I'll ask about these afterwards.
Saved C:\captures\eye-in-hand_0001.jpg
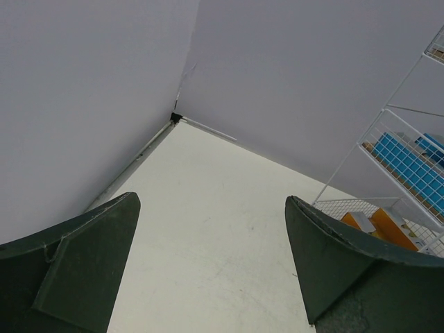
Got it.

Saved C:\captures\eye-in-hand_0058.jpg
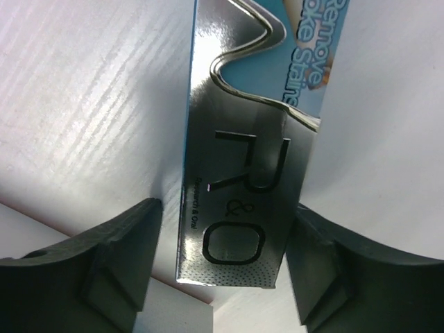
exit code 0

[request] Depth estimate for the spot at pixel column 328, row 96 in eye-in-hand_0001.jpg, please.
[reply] approximately 70.1 cm
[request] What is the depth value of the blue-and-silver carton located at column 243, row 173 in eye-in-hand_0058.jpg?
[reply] approximately 10.0 cm
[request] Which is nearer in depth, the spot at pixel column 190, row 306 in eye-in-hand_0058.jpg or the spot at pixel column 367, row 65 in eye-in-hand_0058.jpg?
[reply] the spot at pixel column 367, row 65 in eye-in-hand_0058.jpg
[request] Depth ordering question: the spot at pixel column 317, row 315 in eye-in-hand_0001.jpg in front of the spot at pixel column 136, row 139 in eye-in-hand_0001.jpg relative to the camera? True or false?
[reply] true
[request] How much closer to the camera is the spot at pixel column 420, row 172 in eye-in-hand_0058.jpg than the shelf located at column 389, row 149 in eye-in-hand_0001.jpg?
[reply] 29.4 cm
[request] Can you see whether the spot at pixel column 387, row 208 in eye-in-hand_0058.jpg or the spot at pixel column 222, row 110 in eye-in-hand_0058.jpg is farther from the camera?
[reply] the spot at pixel column 387, row 208 in eye-in-hand_0058.jpg
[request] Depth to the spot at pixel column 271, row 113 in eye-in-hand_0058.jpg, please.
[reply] approximately 9.1 cm
